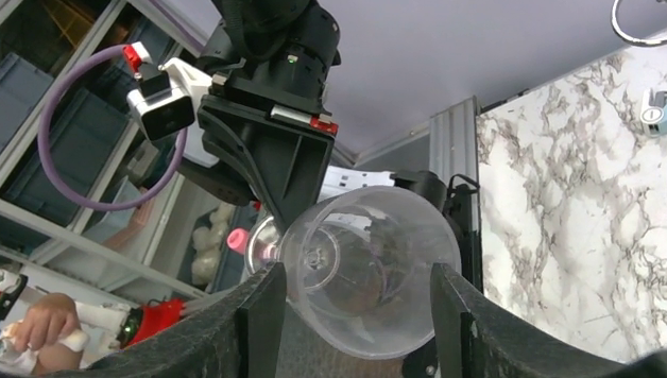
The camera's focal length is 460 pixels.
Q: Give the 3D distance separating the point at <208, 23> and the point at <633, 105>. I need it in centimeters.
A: 64.8 cm
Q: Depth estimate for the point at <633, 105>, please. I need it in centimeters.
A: 58.0 cm
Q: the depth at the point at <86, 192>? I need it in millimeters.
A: 2039 mm
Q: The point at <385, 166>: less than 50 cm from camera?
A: no
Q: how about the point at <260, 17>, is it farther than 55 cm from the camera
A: no
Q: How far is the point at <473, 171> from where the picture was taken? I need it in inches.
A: 28.5 in
